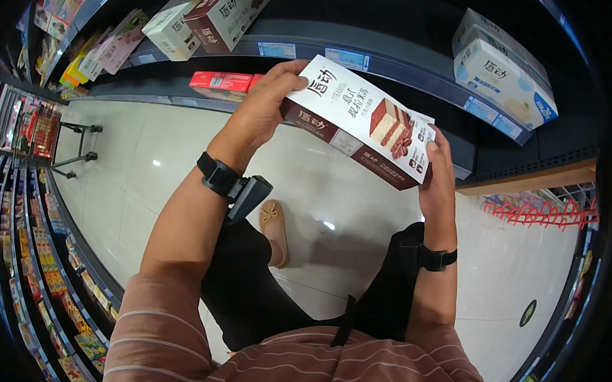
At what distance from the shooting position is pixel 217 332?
0.360 metres

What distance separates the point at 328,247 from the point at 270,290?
1.055 ft

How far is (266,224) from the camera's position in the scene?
0.723m

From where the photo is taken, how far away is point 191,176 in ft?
0.786

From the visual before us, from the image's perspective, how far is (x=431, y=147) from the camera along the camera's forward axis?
0.872ft

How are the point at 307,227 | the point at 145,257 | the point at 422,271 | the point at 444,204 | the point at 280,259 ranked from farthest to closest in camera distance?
the point at 307,227, the point at 280,259, the point at 422,271, the point at 444,204, the point at 145,257

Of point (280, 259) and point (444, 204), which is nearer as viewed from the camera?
point (444, 204)

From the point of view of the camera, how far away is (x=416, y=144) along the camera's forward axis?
27.4 cm

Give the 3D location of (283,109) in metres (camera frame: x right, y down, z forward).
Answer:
(-0.034, -0.128, 0.311)

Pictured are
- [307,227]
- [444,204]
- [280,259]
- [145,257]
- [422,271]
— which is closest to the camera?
[145,257]

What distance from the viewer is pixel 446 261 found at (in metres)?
0.273

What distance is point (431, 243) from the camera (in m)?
0.294

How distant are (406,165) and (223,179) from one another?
0.244 metres

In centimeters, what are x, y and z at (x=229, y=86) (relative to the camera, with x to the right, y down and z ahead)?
(-20.9, -29.3, 50.2)

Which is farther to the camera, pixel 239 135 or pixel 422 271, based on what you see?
pixel 422 271

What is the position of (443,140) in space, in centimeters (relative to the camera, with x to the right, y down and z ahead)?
(23.3, -8.3, 29.1)

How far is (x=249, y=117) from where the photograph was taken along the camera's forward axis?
23.7 cm

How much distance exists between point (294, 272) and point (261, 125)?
2.072 feet

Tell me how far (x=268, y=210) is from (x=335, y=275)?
339 millimetres

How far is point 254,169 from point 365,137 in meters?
0.636

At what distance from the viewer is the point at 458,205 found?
62.2cm

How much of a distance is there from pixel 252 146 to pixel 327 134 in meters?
0.108
